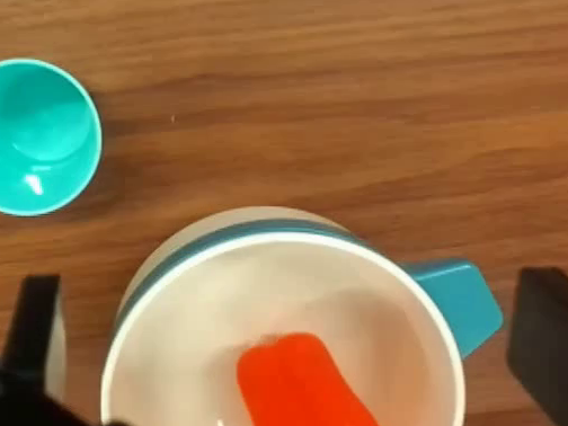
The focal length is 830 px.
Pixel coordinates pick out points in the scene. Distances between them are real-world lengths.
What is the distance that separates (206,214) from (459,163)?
103 millimetres

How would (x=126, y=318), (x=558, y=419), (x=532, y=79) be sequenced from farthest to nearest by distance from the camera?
(x=532, y=79), (x=126, y=318), (x=558, y=419)

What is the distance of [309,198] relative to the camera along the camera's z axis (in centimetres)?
34.1

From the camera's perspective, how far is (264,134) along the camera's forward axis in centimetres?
33.2

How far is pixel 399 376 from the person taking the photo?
1.028ft

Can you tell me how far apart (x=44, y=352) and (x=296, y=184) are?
223mm

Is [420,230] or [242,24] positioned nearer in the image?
[242,24]

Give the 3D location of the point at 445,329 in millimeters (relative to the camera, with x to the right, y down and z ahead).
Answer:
(52, 39, 286)

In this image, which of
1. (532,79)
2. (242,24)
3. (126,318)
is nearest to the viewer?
(126,318)

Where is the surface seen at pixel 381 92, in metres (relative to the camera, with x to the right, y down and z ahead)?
(0.037, -0.047, 0.336)

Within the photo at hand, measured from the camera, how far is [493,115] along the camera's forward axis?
34.5cm

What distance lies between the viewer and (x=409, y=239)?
35.2cm

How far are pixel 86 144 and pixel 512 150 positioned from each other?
6.68 inches

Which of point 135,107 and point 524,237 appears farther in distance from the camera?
point 524,237

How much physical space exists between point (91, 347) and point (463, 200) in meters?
0.17

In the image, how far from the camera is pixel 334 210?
1.129ft

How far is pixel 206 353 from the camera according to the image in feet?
1.11

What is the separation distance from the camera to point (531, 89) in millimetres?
345

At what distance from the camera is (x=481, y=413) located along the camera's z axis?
373 millimetres

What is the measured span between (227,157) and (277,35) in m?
0.05

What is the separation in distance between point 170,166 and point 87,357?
0.09 m

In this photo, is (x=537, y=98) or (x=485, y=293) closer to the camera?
(x=485, y=293)

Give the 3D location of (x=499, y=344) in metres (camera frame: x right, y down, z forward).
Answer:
(0.089, 0.055, 0.368)
